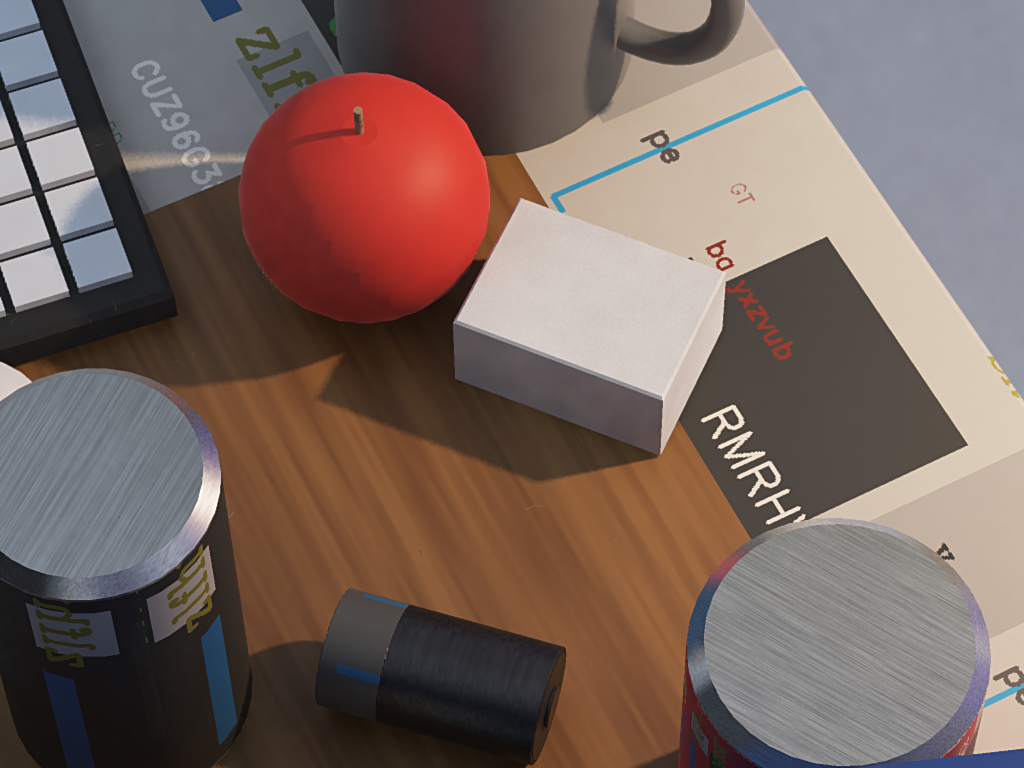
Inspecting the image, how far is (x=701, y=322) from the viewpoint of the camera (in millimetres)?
1046

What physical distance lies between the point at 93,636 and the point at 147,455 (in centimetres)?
4.7

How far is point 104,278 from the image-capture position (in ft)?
3.52

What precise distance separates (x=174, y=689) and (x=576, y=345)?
16.2 cm

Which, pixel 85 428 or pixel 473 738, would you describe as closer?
pixel 85 428

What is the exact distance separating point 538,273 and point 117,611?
7.77 inches

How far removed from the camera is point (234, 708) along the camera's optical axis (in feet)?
3.27

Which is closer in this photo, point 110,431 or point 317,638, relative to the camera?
point 110,431

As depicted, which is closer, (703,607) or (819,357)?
(703,607)

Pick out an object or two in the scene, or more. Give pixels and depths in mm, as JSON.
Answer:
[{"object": "battery", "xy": [440, 676], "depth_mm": 988}, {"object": "box", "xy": [589, 325], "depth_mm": 1045}]

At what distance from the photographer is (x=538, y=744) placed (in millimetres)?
999

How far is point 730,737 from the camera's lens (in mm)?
895

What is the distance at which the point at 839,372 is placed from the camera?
107.3 centimetres

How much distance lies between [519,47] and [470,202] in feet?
0.17

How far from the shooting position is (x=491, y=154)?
43.82 inches

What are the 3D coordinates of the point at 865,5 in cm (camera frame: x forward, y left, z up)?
(224.1, -21.2, 22.7)

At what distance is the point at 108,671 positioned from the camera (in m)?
0.94

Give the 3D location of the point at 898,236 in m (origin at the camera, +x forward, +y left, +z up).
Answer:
(1.098, -0.114, 0.043)
